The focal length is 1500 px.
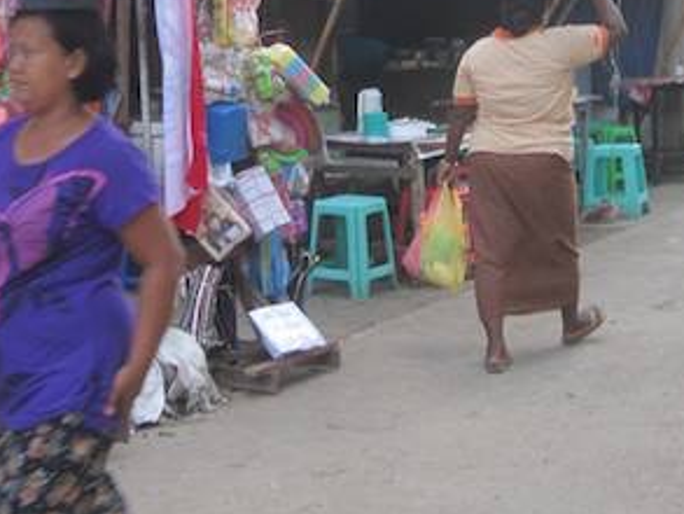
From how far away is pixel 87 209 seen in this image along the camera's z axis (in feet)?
10.2

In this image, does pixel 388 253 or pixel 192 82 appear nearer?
pixel 192 82

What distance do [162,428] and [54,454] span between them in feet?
8.41

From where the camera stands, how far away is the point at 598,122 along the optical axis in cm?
1201

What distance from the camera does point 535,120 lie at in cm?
637

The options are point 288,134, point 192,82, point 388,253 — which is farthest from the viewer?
point 388,253

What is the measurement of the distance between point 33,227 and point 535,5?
3.65m

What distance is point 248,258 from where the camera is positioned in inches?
258

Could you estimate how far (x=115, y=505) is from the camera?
3.37 meters

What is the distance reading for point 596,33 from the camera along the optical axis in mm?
6265

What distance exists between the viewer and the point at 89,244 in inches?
125

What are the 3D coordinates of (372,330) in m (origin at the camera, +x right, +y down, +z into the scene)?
(0.14, 0.35, 7.41)

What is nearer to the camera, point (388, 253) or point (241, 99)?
point (241, 99)

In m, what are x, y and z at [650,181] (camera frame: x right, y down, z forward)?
(2.56, -0.64, 12.80)

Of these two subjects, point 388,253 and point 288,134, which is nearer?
point 288,134

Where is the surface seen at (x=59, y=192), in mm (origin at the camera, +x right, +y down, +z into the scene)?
(-588, -132, 3098)

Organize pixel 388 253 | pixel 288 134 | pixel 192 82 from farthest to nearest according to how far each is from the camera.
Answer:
pixel 388 253 → pixel 288 134 → pixel 192 82

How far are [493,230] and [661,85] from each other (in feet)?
20.7

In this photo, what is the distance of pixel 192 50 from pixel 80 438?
106 inches

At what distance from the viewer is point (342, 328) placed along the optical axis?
7.52 meters

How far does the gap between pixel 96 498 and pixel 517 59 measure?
11.6ft

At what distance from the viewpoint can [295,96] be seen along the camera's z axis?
6.60 m

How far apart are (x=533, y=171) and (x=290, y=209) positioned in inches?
42.2
